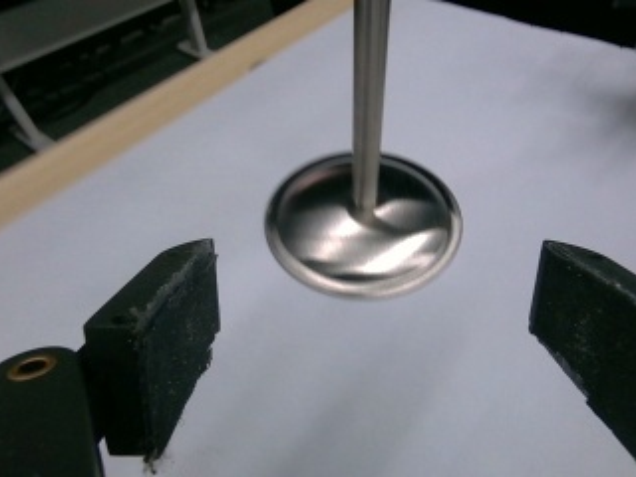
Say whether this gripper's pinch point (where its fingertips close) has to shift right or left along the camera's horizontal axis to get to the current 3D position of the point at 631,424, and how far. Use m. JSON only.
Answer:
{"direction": "right", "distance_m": 0.037}

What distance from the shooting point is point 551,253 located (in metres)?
0.089

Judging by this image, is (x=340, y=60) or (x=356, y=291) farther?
(x=340, y=60)

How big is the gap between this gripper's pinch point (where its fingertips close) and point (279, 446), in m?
0.161

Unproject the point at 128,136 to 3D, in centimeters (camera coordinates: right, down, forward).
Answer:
(-19.5, -10.6, 45.3)

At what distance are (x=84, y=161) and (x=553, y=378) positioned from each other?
1.430 ft

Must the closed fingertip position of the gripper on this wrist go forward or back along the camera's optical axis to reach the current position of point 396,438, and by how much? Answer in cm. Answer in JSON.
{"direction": "forward", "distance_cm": 11.6}

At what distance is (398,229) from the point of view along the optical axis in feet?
1.025

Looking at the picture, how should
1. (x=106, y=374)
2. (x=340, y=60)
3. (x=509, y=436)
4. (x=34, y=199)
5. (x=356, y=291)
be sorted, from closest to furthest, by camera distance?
(x=106, y=374) < (x=509, y=436) < (x=356, y=291) < (x=34, y=199) < (x=340, y=60)

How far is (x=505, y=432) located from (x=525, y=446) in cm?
1.1

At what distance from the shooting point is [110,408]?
0.220 feet

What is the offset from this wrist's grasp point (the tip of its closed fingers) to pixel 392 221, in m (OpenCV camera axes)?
(0.040, -0.020, 0.204)

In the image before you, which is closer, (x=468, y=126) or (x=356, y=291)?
(x=356, y=291)

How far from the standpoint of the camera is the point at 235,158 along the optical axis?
387 millimetres

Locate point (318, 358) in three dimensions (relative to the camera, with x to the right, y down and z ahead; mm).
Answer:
(1, 72, 260)

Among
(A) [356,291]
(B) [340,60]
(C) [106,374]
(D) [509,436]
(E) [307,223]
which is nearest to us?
(C) [106,374]

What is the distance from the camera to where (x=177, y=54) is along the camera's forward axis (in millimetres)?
2086

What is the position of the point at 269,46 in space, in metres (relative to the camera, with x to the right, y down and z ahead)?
(-0.063, -0.251, 0.567)

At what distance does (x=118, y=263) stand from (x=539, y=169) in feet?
1.115

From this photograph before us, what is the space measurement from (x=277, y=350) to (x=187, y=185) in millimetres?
174

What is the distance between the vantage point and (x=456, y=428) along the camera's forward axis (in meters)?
0.230

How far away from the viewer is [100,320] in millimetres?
65

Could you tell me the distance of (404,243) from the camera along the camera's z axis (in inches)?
12.02

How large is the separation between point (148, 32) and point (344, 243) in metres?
2.387

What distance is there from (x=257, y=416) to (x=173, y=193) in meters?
0.201

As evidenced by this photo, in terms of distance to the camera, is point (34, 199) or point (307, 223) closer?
point (307, 223)

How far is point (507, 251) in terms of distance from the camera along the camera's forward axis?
301 millimetres
